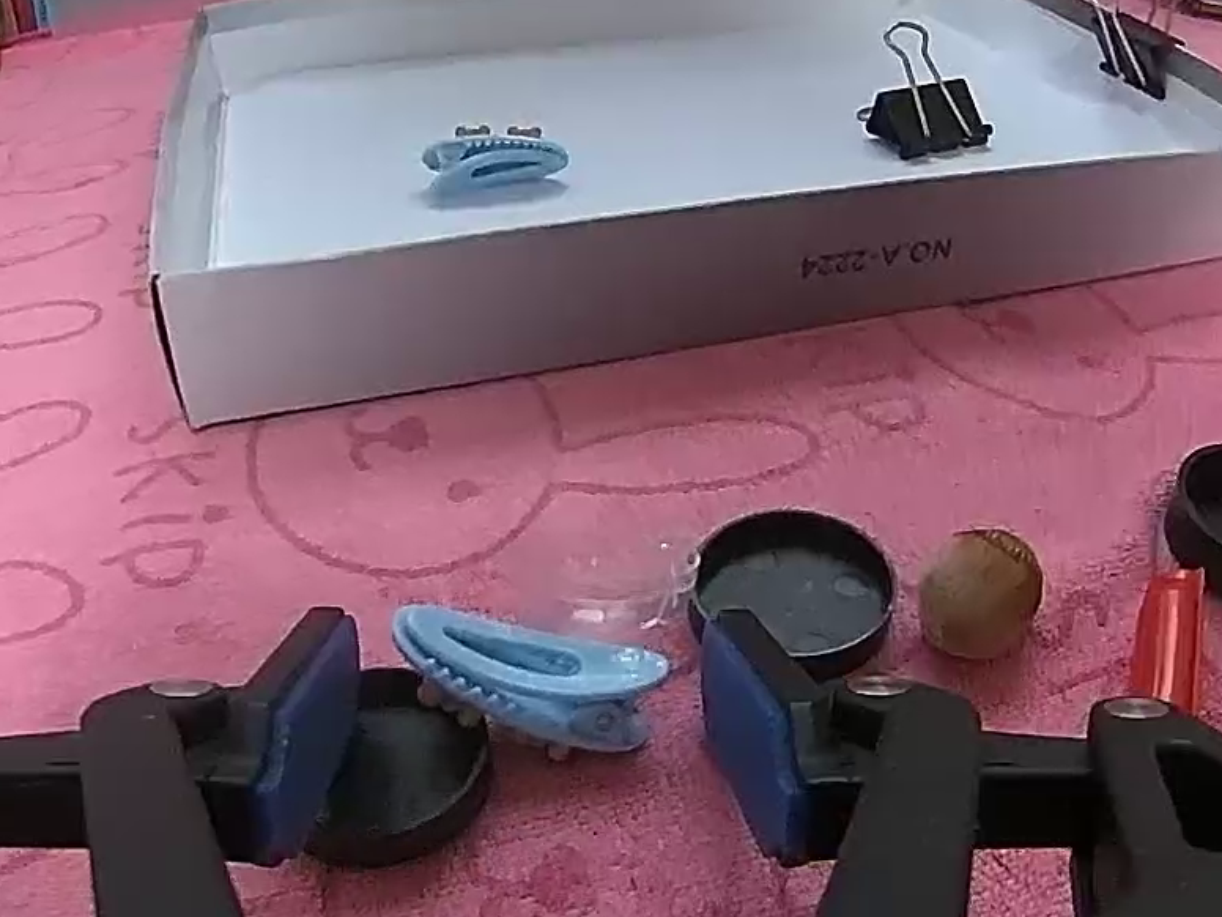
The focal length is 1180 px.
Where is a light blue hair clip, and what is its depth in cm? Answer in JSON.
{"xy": [525, 675], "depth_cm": 15.4}
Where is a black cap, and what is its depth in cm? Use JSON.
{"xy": [394, 775], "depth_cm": 15.4}
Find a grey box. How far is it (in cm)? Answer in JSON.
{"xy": [704, 306], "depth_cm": 24.9}
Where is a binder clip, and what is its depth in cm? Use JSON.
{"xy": [925, 114], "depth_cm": 33.5}
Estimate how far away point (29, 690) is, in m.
0.18
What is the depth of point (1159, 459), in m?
0.21
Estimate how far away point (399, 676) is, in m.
0.17
